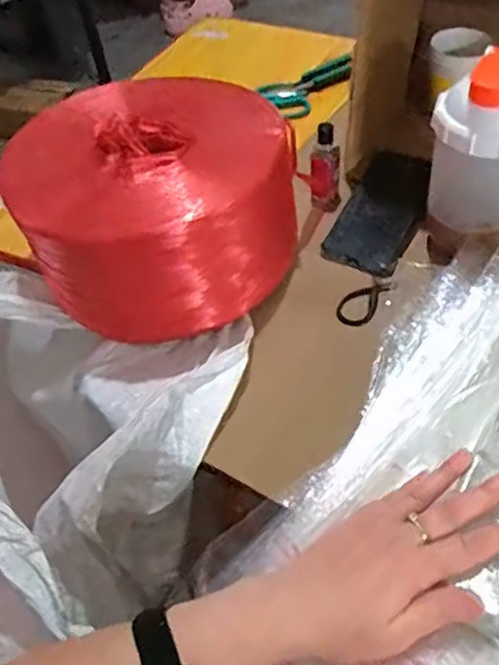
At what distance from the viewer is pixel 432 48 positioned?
2.494 ft

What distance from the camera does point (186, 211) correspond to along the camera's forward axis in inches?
21.00

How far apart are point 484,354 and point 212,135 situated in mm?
305

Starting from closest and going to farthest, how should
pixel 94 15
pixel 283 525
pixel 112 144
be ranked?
1. pixel 283 525
2. pixel 112 144
3. pixel 94 15

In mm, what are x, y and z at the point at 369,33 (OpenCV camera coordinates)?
(117, -289, 629)

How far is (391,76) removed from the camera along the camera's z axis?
2.493 ft

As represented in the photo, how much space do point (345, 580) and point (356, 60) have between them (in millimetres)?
495

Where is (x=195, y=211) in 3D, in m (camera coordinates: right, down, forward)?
(-0.043, -0.097, 0.533)

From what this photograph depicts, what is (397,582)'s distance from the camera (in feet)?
1.34

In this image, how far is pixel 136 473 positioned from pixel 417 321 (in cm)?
27.8

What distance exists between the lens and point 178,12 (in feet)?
7.90

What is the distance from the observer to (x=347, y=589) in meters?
0.41

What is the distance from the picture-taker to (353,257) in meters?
0.67

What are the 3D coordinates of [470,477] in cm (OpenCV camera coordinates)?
(15.3, 10.0, 45.3)

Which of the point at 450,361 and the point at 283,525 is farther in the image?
the point at 450,361

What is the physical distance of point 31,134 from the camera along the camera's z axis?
2.074 ft

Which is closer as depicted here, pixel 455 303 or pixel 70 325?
pixel 455 303

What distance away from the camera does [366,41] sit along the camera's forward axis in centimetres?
64.8

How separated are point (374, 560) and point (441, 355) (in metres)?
0.19

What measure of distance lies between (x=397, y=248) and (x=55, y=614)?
0.46 m

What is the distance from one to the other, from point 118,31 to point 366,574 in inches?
93.60

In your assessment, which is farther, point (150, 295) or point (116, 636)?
point (150, 295)

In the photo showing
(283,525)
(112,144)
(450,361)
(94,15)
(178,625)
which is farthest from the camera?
(94,15)
